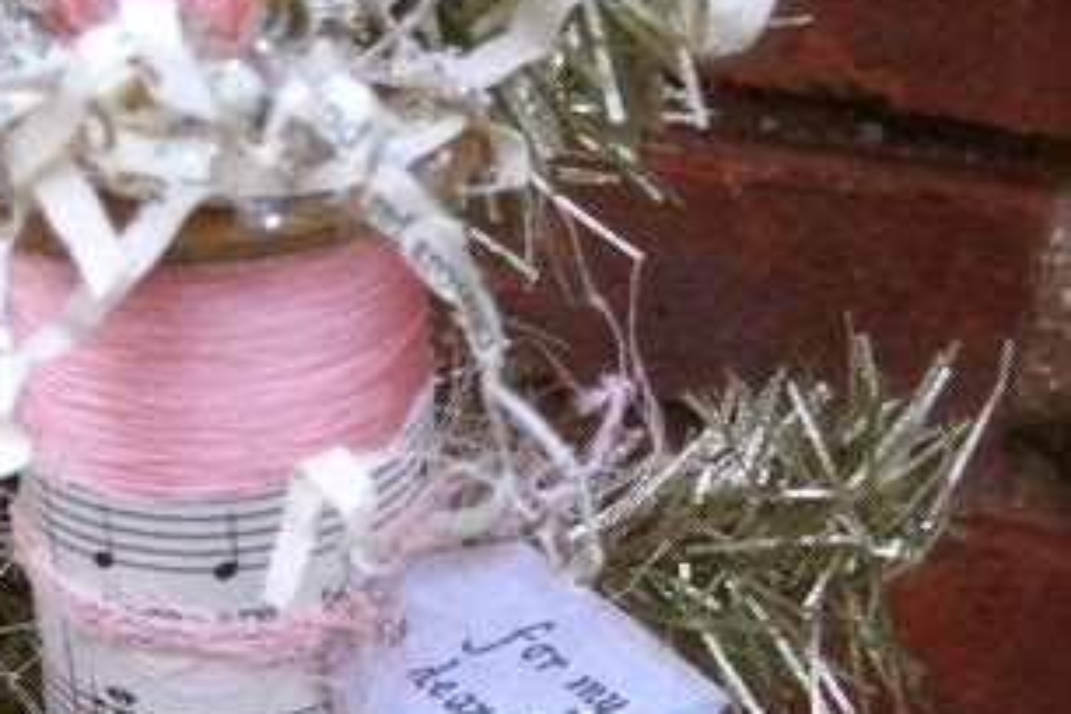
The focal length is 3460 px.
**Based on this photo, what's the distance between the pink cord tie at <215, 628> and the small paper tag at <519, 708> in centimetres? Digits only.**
2.8

